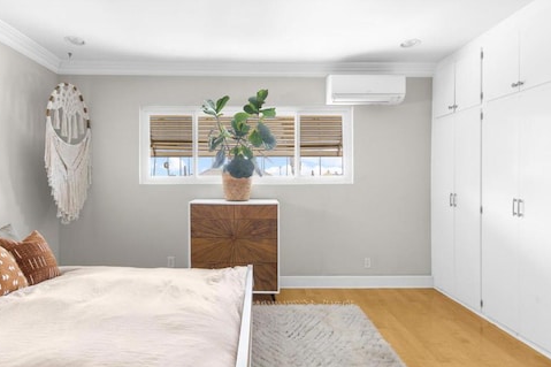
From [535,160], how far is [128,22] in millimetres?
3273

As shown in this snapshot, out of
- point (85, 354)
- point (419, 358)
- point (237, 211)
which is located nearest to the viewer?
point (85, 354)

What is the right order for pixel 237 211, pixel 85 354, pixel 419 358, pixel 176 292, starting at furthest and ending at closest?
1. pixel 237 211
2. pixel 419 358
3. pixel 176 292
4. pixel 85 354

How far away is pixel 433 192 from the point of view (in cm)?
480

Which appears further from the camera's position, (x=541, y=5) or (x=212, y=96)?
(x=212, y=96)

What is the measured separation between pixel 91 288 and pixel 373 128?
3566mm

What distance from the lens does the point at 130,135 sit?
14.8 ft

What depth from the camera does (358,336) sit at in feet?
10.6

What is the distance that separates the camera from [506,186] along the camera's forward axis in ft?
11.3

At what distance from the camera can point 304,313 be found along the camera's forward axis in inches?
147

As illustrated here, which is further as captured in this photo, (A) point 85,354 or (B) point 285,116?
(B) point 285,116

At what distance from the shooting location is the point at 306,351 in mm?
2917

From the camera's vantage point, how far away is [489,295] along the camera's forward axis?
368 centimetres

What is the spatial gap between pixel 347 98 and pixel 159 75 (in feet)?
6.91

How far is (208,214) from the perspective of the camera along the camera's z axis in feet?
13.4

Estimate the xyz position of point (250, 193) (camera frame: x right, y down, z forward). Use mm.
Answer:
(-282, 112, 4478)

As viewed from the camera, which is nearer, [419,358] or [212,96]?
[419,358]

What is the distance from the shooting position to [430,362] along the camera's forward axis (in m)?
2.84

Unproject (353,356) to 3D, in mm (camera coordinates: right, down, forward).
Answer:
(526, 1176, 2872)

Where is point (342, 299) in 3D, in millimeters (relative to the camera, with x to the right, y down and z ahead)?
(665, 1174, 4246)

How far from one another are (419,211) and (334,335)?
2.17 m

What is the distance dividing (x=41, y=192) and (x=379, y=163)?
12.0 feet

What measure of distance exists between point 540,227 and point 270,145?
8.05 feet
